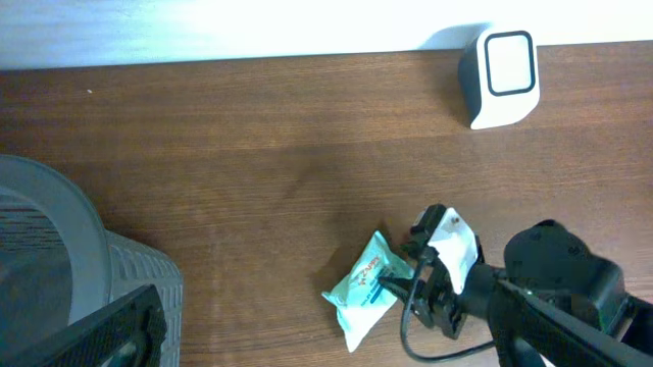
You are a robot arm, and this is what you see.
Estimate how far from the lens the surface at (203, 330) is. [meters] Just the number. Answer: 0.424
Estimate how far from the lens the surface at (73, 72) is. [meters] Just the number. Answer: 0.490
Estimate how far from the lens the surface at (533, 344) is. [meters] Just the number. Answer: 0.074
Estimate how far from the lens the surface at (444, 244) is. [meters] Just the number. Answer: 0.316
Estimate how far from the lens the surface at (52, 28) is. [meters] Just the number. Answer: 0.422
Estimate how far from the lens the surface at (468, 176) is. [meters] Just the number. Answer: 0.496
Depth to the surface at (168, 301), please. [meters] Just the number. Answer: 0.370
